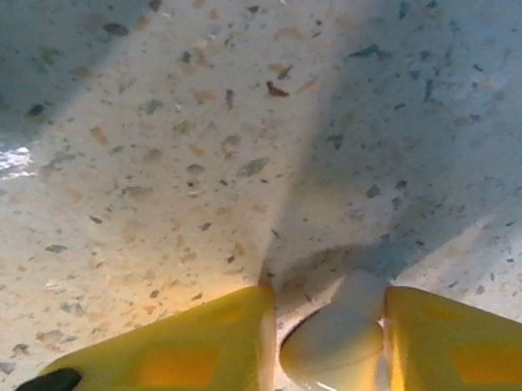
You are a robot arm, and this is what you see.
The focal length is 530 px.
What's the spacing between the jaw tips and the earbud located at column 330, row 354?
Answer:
I'd put it at 1.0 cm.
